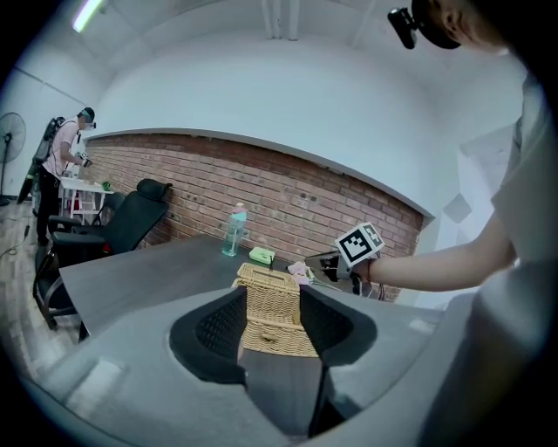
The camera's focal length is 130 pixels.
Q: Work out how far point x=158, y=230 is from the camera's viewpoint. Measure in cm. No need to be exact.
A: 89
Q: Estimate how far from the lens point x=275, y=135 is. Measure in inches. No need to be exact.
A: 28
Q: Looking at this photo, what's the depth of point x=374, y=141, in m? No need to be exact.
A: 0.70
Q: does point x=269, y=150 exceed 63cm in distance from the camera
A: yep
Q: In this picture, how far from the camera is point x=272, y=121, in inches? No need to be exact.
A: 28
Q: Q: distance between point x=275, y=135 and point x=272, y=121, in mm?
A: 108
